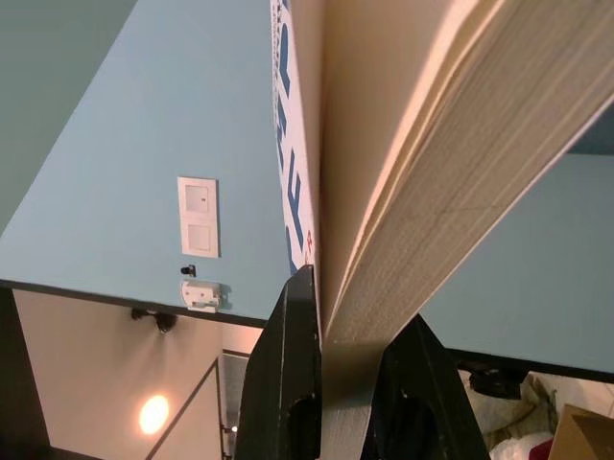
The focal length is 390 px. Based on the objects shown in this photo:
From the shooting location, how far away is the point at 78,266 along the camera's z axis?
0.847m

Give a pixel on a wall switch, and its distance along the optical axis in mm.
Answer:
[200, 217], 756 mm

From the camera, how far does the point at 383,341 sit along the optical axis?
68 mm

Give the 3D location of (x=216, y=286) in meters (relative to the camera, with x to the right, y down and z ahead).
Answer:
(-0.181, 0.115, 0.780)

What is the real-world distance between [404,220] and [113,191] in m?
0.843

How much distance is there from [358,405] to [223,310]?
0.743 m

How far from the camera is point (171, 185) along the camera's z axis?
75.9cm

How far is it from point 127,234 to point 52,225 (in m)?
0.182

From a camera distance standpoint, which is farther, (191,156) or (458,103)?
(191,156)

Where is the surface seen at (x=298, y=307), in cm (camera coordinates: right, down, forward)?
(-0.2, 1.5, 7.6)

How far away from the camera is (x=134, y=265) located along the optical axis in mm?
815

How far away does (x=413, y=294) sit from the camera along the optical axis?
6.1 cm

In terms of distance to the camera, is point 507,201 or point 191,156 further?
point 191,156

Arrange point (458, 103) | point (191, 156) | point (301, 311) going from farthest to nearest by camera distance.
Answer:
1. point (191, 156)
2. point (301, 311)
3. point (458, 103)

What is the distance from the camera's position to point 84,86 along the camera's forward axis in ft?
2.355

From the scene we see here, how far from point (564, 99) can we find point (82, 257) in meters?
0.948

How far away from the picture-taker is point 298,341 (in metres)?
0.068

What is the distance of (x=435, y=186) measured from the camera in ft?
0.179
